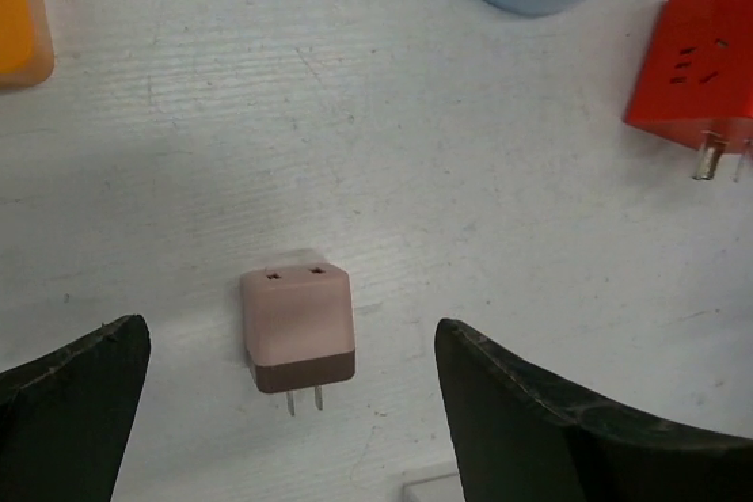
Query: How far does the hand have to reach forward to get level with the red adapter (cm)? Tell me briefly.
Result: 12.2 cm ahead.
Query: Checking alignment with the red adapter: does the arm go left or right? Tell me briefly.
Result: Going by the photo, right.
